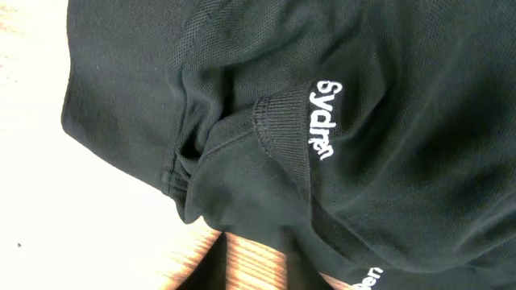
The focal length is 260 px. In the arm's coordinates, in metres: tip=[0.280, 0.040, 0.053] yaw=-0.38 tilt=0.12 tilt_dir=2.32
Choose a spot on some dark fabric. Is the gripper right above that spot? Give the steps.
Dark fabric: at (310, 115)
Where the gripper would land: (265, 180)
Offset right in the image ≈ 0.018 m
Offset up in the image ≈ 0.038 m
Image right, in the arm's axes = (cos(yaw), sin(yaw)) = (cos(-0.38), sin(-0.38)) = (0.929, -0.371)
Image up, in the arm's axes = (-sin(yaw), cos(yaw)) = (0.371, 0.929)
Move = offset right · image right + offset up · image up = 0.018 · (0.929, -0.371) + 0.038 · (0.371, 0.929) = (0.031, 0.029) m
Goal = tip + move = (0.280, 0.040) + (0.031, 0.029) = (0.311, 0.069) m
Distance to move = √(0.031² + 0.029²) = 0.042 m
Lined up (within 0.02 m)? 0.042 ≥ 0.02, so no
